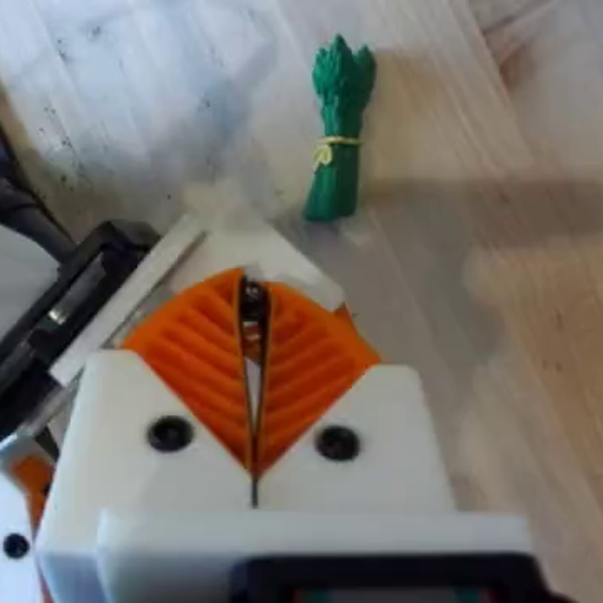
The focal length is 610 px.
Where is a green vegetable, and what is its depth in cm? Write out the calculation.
Pixel: (339, 124)
Endpoints: (334, 219), (345, 40)
Apparent size = √((345 − 334)² + (219 − 40)²) = 179 px
True size ≈ 9.8 cm
Distance = focal length × true size ÷ apparent size = 610 × 9.8 ÷ 179 = 33.4 cm
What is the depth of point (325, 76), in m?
0.34
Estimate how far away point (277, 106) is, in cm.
37.1
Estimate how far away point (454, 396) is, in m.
0.37
